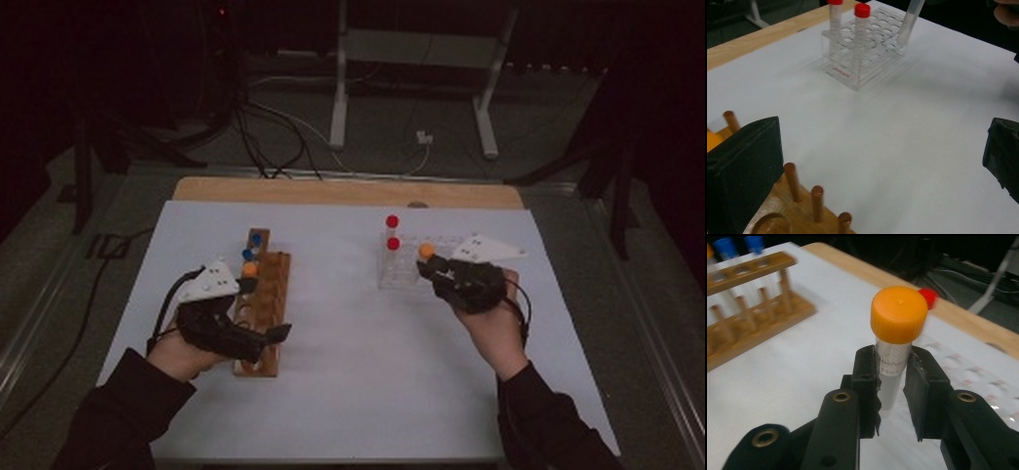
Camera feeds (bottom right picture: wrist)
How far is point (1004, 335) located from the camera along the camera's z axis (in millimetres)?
389

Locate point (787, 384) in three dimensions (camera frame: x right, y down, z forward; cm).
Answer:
(-9.5, 4.0, 27.2)

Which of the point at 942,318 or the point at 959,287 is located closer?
the point at 942,318

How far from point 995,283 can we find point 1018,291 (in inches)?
14.96

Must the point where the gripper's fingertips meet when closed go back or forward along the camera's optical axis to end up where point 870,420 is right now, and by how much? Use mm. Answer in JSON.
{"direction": "back", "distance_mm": 33}

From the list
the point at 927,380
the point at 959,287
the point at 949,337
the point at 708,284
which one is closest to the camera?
the point at 927,380

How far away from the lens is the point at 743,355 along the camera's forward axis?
30.0cm

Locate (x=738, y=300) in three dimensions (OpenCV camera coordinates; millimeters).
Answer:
(-153, -64, 266)

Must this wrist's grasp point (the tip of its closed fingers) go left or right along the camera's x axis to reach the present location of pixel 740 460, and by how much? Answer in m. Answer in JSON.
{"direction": "left", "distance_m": 0.042}

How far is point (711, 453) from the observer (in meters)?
0.214

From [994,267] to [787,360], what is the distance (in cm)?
211.5

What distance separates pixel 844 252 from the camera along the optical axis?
1.535 meters

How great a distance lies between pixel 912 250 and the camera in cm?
145.3

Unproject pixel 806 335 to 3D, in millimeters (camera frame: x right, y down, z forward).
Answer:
(-88, -26, 332)

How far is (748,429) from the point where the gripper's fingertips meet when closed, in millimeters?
196

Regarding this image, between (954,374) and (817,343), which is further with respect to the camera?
(817,343)

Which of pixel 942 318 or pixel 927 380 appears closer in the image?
pixel 927 380

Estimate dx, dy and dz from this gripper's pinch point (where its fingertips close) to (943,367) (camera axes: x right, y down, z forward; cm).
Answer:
(6.9, 0.8, 10.2)

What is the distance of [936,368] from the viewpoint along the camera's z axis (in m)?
0.080

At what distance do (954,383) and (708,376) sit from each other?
29.3cm

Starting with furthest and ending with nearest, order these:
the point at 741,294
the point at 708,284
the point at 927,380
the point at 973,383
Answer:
the point at 741,294, the point at 708,284, the point at 973,383, the point at 927,380

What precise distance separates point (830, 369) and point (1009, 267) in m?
1.589

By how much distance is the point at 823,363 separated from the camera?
297mm

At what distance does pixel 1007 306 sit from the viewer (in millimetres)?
1515

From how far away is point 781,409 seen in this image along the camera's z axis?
0.817 ft

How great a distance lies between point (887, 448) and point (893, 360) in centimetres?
17.2
